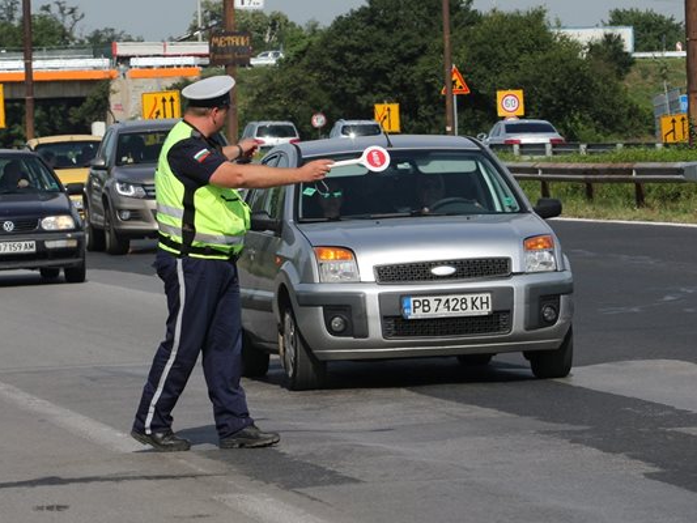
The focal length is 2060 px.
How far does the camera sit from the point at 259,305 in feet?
42.6

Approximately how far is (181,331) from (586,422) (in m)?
2.11

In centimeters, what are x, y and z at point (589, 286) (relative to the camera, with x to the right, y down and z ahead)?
(230, 24, 1976)

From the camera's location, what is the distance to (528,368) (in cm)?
1325

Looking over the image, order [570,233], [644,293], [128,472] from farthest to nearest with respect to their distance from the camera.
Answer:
1. [570,233]
2. [644,293]
3. [128,472]

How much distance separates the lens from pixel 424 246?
12.0 m

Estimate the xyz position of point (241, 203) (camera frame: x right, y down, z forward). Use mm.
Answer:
(-506, -274, 9714)

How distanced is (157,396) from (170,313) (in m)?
0.40

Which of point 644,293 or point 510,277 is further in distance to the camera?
point 644,293

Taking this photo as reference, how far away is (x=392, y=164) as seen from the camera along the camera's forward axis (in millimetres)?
13128

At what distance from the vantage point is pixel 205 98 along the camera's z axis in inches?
376

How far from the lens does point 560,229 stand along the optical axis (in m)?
30.6

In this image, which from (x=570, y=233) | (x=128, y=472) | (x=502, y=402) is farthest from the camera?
(x=570, y=233)

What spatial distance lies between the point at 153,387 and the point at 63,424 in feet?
4.42

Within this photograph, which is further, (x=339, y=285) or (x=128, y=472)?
(x=339, y=285)

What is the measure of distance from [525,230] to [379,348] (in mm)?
1203

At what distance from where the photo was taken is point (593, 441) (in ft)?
31.2

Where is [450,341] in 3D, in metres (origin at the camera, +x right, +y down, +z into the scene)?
(0.59, 0.46, 11.90)

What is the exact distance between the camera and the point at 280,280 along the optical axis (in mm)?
12489

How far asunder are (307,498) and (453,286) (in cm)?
404

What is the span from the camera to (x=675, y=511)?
7528 mm

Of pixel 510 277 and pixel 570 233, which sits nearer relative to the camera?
pixel 510 277

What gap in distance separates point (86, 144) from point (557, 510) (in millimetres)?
28545
